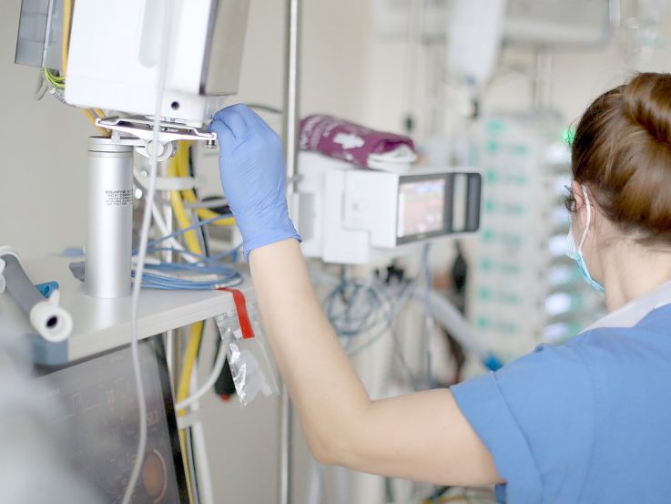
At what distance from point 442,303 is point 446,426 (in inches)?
44.0

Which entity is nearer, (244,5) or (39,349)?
(39,349)

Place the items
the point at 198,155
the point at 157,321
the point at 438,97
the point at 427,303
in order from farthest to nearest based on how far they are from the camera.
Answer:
the point at 438,97 → the point at 427,303 → the point at 198,155 → the point at 157,321

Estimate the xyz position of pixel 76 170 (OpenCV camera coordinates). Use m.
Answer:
(-0.52, -0.16, 1.80)

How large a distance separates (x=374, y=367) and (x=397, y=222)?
170cm

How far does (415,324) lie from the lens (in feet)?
10.5

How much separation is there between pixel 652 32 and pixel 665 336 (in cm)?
233

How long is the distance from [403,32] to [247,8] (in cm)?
161

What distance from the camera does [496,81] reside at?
362cm

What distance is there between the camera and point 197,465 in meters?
1.51

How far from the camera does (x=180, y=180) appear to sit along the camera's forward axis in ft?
4.48

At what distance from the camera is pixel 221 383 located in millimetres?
1595

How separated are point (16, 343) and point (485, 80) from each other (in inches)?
76.8

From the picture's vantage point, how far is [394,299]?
1993mm

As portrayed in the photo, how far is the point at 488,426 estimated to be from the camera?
1015 mm

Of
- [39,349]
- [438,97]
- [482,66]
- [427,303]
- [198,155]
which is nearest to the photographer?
[39,349]

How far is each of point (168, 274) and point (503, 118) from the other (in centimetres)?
192

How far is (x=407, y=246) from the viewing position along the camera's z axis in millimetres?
1716

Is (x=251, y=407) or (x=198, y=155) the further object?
(x=251, y=407)

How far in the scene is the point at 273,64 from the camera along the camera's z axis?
2.53 metres

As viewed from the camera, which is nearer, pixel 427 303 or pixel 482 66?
pixel 427 303

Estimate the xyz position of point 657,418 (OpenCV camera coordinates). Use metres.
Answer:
(0.39, 0.20, 1.03)

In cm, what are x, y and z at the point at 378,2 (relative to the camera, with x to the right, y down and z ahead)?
(13, -75, 263)
